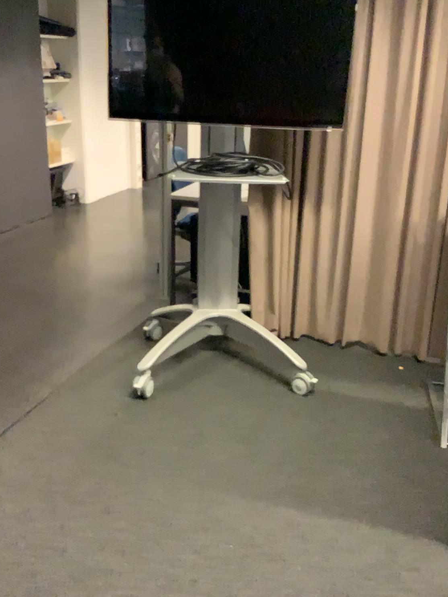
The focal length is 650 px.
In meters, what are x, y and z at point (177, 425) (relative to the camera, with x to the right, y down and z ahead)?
(-0.20, 0.55, 2.81)

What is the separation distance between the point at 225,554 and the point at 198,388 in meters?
1.11

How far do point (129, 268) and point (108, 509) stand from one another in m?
2.79

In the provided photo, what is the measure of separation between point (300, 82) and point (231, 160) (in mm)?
472

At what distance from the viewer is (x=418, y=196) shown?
3260 mm

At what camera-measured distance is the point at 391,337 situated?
3498 millimetres

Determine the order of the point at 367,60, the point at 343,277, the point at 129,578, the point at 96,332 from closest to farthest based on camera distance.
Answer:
1. the point at 129,578
2. the point at 367,60
3. the point at 343,277
4. the point at 96,332

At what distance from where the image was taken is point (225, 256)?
3338 millimetres

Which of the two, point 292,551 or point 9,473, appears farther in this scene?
point 9,473

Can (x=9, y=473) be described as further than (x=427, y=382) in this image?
No

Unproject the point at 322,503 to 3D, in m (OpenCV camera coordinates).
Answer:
(0.35, 0.74, 2.34)

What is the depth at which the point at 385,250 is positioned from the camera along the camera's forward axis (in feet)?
11.1

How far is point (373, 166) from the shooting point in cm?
328

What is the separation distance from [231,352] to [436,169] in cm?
141

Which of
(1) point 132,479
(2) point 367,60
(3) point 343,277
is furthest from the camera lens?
(3) point 343,277

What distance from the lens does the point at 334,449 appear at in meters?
2.67

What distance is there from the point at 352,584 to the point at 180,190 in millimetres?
1994

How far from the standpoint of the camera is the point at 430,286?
338cm

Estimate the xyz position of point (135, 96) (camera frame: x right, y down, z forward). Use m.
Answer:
(-0.40, -0.91, 2.90)

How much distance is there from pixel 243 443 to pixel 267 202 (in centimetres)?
134

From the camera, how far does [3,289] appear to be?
14.3 feet

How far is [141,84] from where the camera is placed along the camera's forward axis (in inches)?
114

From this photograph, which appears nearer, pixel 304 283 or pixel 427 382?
pixel 427 382
